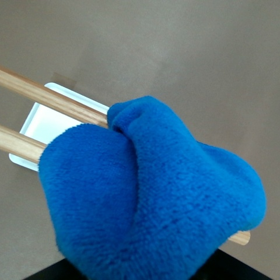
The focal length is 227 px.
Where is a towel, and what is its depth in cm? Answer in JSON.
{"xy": [150, 198], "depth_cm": 6.7}
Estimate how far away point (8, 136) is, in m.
0.15
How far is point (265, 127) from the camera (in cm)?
33.8
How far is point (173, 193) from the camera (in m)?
0.07
